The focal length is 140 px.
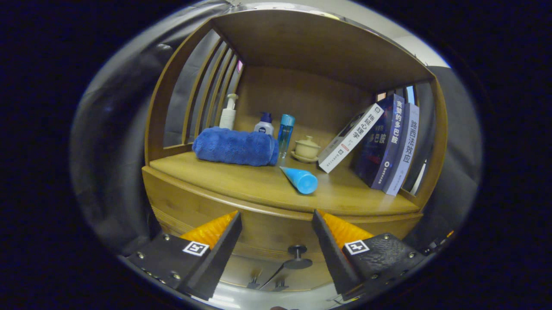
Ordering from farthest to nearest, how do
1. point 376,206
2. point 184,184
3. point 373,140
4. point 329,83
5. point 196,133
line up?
1. point 329,83
2. point 373,140
3. point 196,133
4. point 376,206
5. point 184,184

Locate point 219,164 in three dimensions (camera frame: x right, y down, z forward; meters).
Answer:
(-0.108, 0.007, 0.241)

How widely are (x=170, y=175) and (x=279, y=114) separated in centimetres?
39.7

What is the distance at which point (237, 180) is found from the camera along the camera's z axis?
0.20 meters

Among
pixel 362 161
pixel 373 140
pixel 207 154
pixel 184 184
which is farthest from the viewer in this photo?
pixel 362 161

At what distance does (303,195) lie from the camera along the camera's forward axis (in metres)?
0.19

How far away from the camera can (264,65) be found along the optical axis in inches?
15.87

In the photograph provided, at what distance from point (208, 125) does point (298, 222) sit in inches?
13.27

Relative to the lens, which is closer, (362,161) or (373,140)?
(373,140)

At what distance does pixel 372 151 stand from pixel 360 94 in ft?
0.97

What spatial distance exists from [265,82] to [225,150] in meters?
0.36

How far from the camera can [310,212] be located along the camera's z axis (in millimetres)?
159

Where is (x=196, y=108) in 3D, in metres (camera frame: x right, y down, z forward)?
(-0.199, -0.145, 0.274)

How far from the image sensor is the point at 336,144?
35.9cm

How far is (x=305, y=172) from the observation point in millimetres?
196

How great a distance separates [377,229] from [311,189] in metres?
0.14

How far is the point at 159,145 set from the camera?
175 millimetres

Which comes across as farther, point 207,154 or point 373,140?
point 373,140

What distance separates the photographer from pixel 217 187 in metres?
0.16

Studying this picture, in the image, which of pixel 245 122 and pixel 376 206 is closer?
pixel 376 206

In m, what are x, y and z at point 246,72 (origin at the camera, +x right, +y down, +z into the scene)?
(-0.125, -0.377, 0.419)

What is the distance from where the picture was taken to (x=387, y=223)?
0.494 feet

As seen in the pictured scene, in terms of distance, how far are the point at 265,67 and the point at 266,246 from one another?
587 mm
